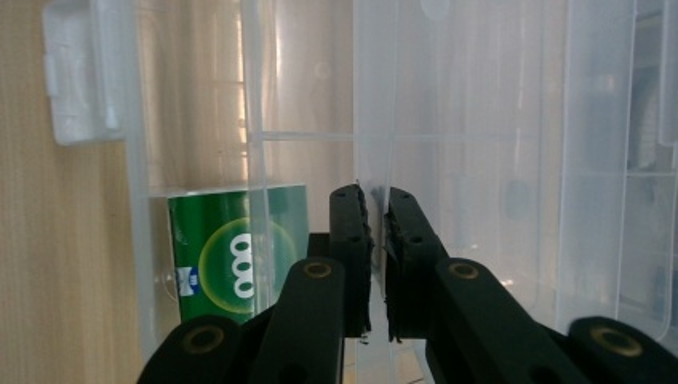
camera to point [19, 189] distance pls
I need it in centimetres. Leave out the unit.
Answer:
20.9
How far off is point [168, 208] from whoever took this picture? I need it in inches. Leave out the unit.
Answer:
7.0
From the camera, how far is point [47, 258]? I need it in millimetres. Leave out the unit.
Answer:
216
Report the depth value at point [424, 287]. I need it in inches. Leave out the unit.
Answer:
3.1
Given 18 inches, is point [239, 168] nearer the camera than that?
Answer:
Yes
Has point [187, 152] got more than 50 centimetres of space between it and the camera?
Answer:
No
